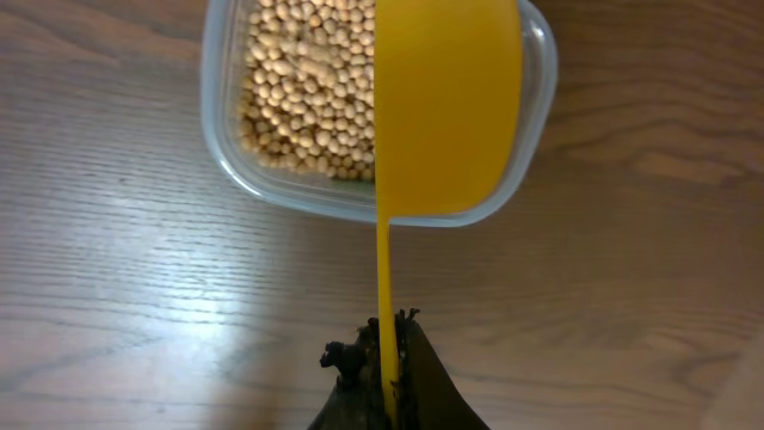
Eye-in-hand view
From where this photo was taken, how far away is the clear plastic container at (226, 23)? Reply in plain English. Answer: It's about 15.2 cm away.
